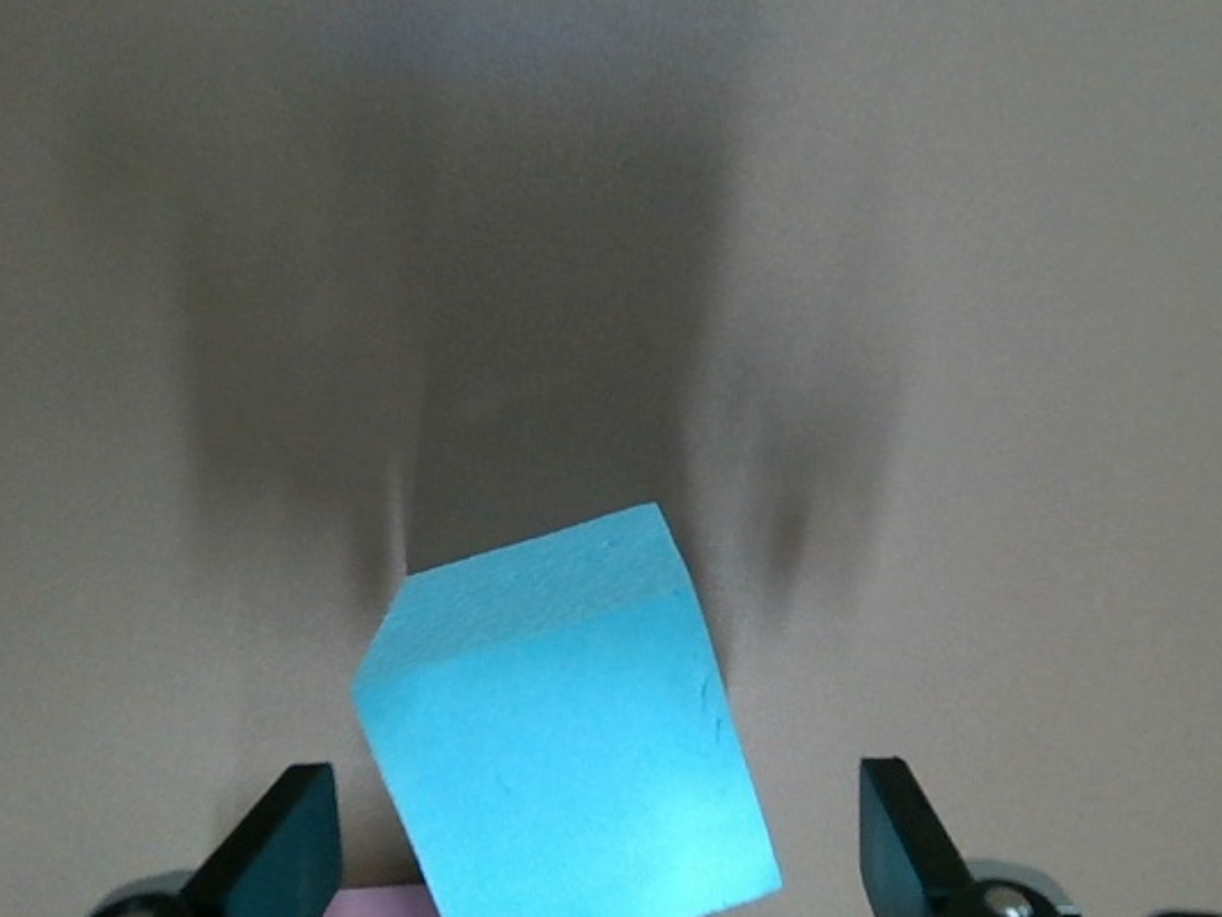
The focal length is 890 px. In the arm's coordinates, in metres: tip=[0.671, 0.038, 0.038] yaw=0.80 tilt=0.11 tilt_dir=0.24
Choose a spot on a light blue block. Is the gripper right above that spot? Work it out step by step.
Light blue block: at (567, 762)
Going straight down, the gripper lands at: (600, 773)
Error right in the picture ≈ -0.006 m
Error up in the picture ≈ 0.010 m
Picture right, in the arm's axes = (cos(yaw), sin(yaw)) = (cos(0.80), sin(0.80)) = (0.697, 0.717)
Picture up, in the arm's axes = (-sin(yaw), cos(yaw)) = (-0.717, 0.697)
Move = error right * picture right + error up * picture up = -0.006 * (0.697, 0.717) + 0.010 * (-0.717, 0.697) = (-0.011, 0.003) m
Goal = tip + move = (0.671, 0.038) + (-0.011, 0.003) = (0.660, 0.041) m
Distance to move = sqrt((-0.011)^2 + 0.003^2) = 0.011 m
Lined up (within 0.02 m)? 0.011 < 0.02, so yes
